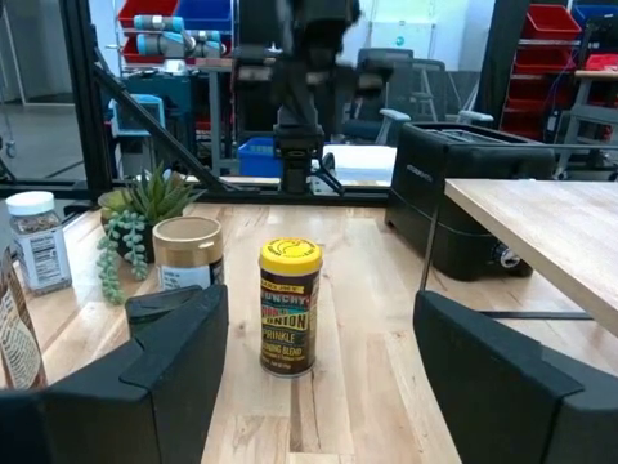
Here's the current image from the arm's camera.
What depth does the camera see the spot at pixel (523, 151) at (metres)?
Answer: 0.487
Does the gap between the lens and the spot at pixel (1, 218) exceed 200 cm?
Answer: yes
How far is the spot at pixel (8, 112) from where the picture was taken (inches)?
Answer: 194.2
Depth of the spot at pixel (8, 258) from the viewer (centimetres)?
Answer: 25.9
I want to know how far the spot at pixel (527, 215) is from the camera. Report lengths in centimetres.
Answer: 30.3
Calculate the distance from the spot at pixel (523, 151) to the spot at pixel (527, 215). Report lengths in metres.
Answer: 0.220
